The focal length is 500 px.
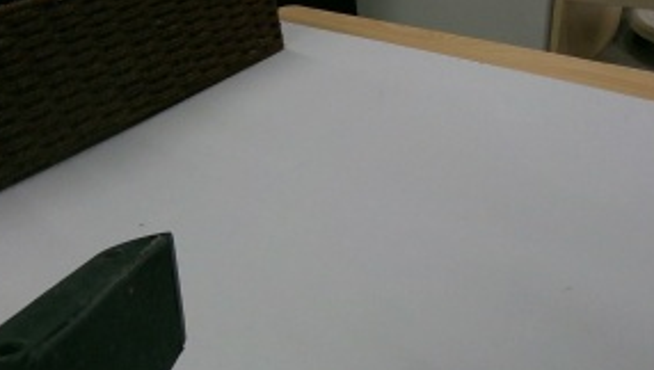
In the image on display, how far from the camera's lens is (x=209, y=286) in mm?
301

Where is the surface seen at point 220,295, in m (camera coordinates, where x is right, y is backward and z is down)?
(-0.061, -0.293, 0.065)

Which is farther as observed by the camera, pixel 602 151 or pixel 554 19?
pixel 554 19

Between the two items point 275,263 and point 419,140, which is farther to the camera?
point 419,140

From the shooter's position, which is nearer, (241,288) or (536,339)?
(536,339)

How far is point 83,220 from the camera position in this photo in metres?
0.378

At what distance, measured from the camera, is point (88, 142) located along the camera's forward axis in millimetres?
462

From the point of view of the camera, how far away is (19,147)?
0.427 meters

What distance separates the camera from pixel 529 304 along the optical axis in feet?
0.812

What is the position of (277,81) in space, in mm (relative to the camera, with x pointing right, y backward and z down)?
(-48, -521, -105)

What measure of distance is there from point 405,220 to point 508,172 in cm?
8.6

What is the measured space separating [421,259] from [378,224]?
0.043 meters

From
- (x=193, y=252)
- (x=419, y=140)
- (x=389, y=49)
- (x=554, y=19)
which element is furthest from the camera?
(x=554, y=19)

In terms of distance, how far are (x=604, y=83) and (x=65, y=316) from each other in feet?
1.621

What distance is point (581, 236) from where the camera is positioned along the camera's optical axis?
0.917ft

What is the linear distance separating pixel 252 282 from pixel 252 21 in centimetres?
33.8

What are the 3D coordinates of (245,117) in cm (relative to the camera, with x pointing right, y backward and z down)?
(-7.2, -46.8, -6.1)

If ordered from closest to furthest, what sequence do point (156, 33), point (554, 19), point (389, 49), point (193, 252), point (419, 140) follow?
1. point (193, 252)
2. point (419, 140)
3. point (156, 33)
4. point (389, 49)
5. point (554, 19)

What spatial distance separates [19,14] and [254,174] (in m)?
0.212

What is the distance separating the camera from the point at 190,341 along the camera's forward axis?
0.880 ft

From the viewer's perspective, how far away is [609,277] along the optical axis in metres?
0.252

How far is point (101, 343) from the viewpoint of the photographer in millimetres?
74

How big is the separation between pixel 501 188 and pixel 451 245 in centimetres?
6.5
